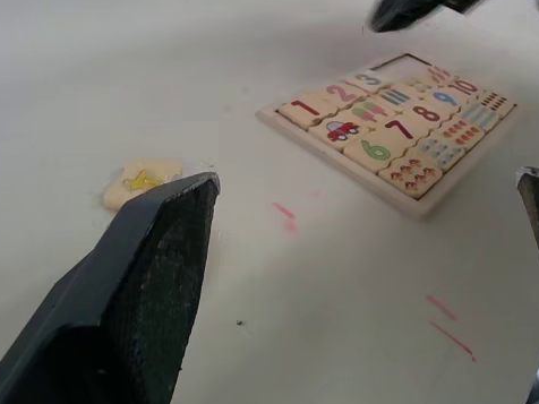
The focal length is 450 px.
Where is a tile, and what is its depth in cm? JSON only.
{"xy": [411, 175], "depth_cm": 27.1}
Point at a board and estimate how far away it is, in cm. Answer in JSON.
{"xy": [403, 125], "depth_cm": 31.9}
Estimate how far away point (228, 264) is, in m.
0.198
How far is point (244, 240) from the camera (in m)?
0.210
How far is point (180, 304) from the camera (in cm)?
7.7
